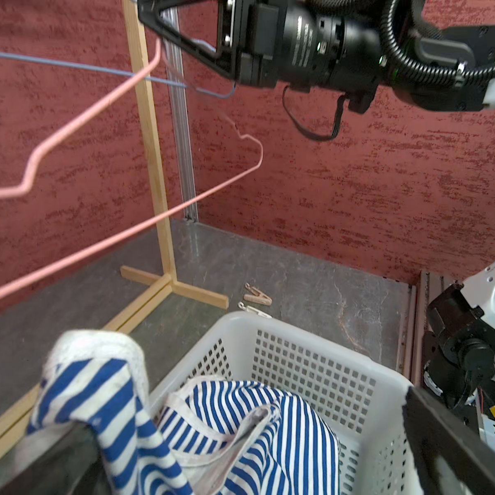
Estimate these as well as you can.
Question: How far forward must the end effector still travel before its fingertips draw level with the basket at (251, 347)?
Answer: About 23.4 centimeters.

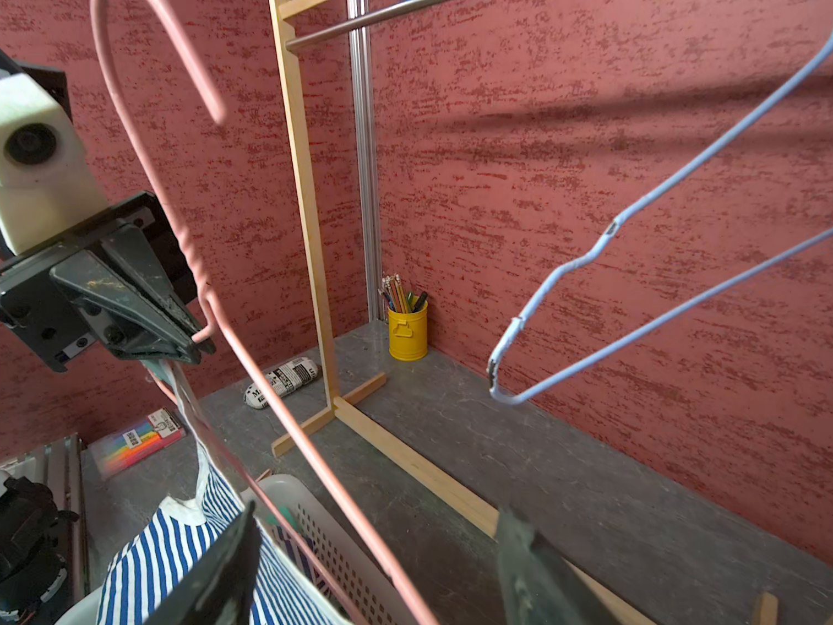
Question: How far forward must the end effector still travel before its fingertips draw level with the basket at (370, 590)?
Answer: About 15.1 centimeters.

